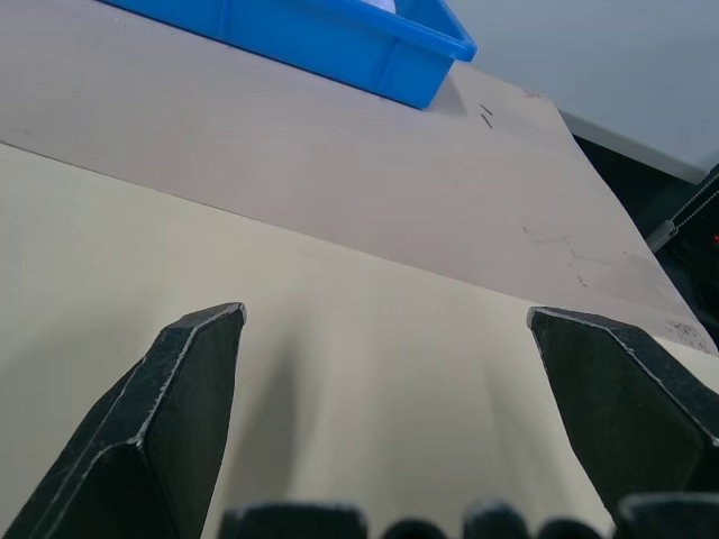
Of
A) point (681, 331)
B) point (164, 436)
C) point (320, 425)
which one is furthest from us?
point (681, 331)

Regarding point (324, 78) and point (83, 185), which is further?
point (324, 78)

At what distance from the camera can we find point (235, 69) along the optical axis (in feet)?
1.011

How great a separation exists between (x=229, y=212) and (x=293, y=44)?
186mm

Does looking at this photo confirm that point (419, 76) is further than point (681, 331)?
Yes

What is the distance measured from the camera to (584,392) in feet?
0.266

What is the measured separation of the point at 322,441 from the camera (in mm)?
124

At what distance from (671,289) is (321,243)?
256 millimetres

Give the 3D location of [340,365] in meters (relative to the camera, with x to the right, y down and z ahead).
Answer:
(-0.004, 0.031, 0.144)

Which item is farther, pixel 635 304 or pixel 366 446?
pixel 635 304

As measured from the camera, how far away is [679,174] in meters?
0.808

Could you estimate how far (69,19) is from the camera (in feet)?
0.893

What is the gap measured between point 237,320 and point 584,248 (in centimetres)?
27.2

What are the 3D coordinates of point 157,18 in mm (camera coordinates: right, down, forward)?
(-133, -170, 299)

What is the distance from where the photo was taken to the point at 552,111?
1.781 ft

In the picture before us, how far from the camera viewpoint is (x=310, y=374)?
138 millimetres

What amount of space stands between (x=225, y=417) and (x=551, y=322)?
6.9cm

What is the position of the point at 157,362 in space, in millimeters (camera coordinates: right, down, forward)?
(-30, 14, 68)

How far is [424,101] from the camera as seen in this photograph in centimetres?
36.6

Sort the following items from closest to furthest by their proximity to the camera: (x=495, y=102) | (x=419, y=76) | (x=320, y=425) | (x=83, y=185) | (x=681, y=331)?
(x=320, y=425)
(x=83, y=185)
(x=681, y=331)
(x=419, y=76)
(x=495, y=102)

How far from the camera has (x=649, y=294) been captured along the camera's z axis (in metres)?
0.283

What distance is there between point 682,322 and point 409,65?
253 millimetres
